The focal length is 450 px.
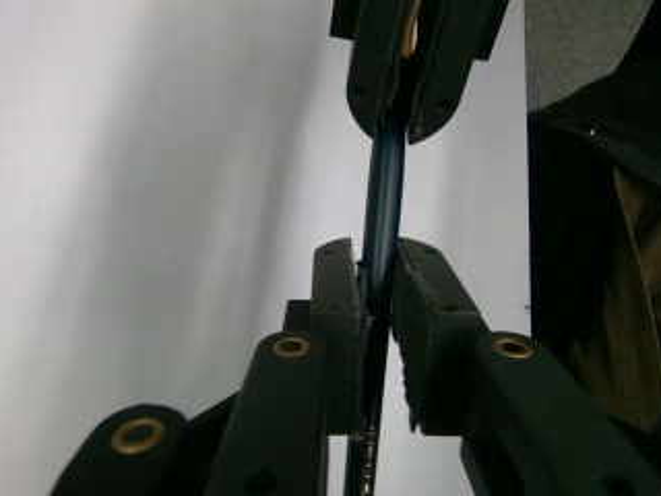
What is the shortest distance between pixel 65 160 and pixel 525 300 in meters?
0.22

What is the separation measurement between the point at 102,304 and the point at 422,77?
164mm

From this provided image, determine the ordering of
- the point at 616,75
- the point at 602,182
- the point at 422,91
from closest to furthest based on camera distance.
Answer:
1. the point at 422,91
2. the point at 602,182
3. the point at 616,75

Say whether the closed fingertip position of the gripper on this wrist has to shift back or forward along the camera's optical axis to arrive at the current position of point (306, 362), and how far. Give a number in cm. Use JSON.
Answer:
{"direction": "back", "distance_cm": 4.7}

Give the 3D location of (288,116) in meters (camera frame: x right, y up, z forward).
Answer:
(-0.021, 0.065, 0.223)

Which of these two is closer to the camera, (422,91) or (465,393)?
(465,393)

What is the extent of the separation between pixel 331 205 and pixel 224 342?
0.08m

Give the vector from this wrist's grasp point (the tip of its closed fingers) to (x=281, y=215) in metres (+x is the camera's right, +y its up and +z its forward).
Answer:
(-0.033, 0.022, 0.095)

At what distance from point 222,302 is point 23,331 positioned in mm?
82

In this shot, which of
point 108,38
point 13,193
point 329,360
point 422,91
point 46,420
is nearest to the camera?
point 329,360

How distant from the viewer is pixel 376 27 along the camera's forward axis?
3.50 inches

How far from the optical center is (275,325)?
0.19m

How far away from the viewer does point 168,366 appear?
7.34 inches

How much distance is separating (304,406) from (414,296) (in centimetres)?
3.3

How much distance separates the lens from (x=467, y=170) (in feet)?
0.72

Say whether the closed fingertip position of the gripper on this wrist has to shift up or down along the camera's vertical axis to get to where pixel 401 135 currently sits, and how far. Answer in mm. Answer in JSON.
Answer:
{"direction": "up", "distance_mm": 30}

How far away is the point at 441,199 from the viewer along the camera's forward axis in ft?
0.71

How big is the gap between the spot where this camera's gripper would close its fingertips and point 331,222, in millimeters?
98

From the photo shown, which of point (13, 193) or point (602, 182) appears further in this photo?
point (602, 182)

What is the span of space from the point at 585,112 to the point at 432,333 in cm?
38.8

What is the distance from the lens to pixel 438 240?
0.21 meters

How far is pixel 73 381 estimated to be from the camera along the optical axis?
0.18 metres

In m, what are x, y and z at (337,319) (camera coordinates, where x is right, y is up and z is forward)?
(0.001, -0.012, 0.075)

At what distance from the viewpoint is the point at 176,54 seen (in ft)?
0.75

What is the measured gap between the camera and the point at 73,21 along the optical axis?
9.13 inches

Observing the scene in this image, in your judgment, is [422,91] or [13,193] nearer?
[422,91]

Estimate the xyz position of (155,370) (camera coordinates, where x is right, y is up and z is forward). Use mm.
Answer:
(-72, -51, 186)
